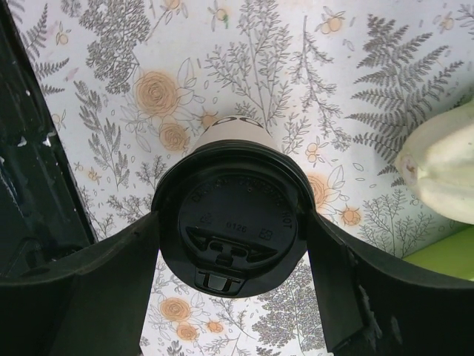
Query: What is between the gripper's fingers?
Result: A lidded cup
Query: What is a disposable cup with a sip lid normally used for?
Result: It is used for carrying and drinking hot drinks such as coffee or tea.
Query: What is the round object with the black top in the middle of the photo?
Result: A cup with a lid
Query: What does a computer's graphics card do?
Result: It processes and produces the images that are shown on the screen.
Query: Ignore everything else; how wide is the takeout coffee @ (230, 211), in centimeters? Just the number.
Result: 8.7
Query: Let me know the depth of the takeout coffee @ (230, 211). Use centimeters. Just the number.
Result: 14.4
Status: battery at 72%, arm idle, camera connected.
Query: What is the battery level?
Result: 72%
